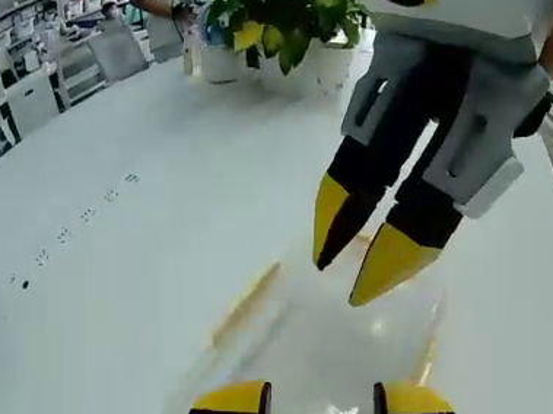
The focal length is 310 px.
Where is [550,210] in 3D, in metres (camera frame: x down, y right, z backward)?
(-0.008, 0.404, -0.326)

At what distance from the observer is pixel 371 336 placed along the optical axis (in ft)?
0.721

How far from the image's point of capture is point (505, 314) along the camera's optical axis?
21.7 cm

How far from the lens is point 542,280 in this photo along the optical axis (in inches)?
9.37

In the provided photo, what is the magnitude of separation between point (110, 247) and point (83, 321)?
0.307 ft

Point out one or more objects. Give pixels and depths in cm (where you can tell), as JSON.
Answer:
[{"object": "clear container", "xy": [321, 389]}, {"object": "broad white table", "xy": [80, 317], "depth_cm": 24.2}, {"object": "leafy potted plant", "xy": [277, 3], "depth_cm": 44.5}]

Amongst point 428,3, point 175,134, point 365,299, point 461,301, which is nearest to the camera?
point 428,3

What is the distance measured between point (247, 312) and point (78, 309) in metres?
0.176

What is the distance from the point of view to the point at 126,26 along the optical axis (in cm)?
208.1

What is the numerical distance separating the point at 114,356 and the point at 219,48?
66.4 cm

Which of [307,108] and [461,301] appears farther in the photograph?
[307,108]

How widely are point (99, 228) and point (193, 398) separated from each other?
0.792ft

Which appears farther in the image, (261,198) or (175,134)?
(175,134)

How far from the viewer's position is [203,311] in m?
0.246

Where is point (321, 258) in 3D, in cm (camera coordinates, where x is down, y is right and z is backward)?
(2.7, 2.3, -15.7)

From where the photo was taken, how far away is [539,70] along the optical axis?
0.235ft

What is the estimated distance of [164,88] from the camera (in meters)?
0.725

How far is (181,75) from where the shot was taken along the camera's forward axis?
2.662 ft
